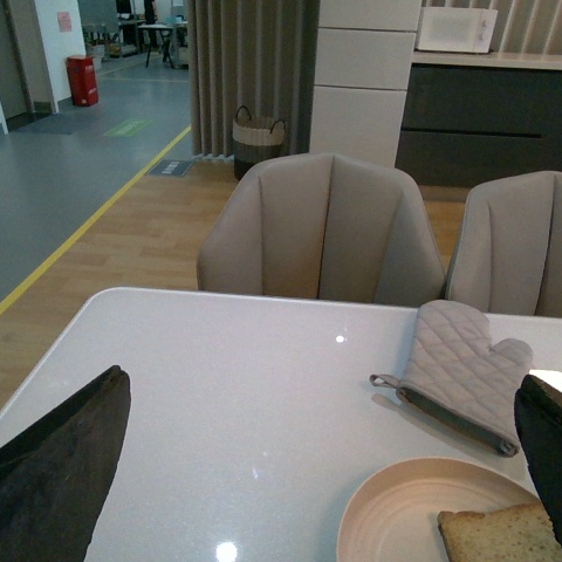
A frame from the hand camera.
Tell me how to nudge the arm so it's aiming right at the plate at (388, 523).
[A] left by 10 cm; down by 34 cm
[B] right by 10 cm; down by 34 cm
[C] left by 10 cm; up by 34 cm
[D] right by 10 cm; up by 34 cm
[B]
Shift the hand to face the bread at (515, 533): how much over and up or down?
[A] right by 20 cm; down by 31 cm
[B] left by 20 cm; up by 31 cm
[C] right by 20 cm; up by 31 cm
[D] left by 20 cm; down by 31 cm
[A]
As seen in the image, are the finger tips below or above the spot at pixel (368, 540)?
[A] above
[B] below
[A]
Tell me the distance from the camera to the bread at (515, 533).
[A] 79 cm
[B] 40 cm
[B]
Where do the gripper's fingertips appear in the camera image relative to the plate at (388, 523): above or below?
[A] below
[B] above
[B]
